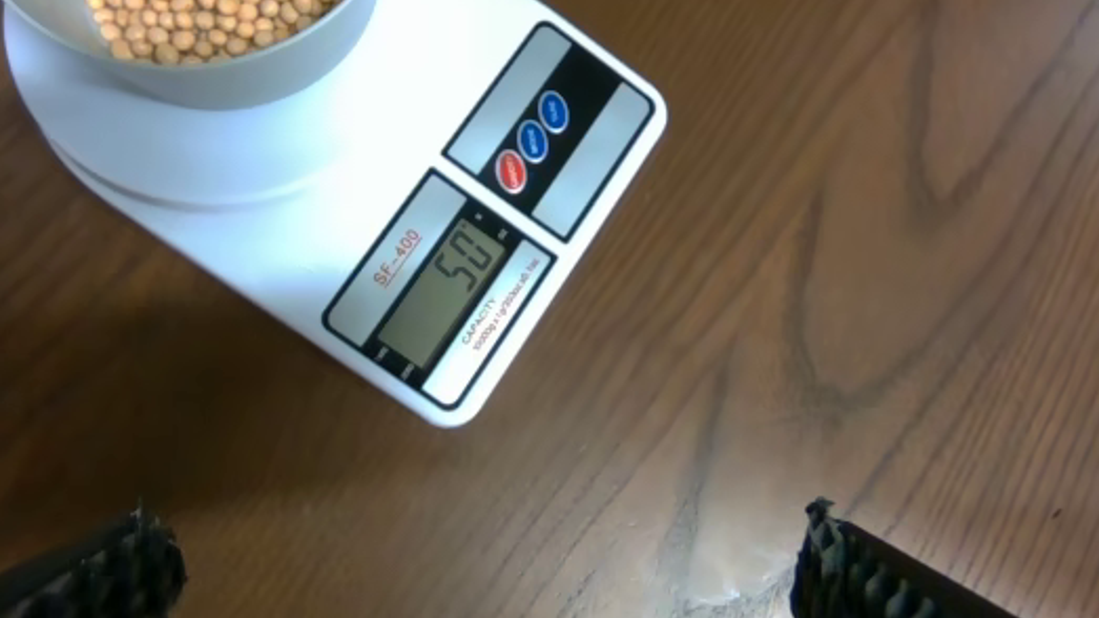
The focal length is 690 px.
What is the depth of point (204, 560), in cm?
22.8
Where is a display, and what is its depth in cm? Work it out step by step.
Pixel: (457, 274)
Endpoints: (397, 353), (485, 234)
Size in the image = √((485 - 397)² + (353 - 234)²) = 148 px
Actual size ≈ 5.1 cm
Distance = focal length × actual size / size in the image = 690 × 5.1 / 148 = 23.8 cm
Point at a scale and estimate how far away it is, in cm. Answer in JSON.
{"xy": [391, 200], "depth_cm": 23.6}
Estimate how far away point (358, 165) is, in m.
0.235
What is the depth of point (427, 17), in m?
0.249
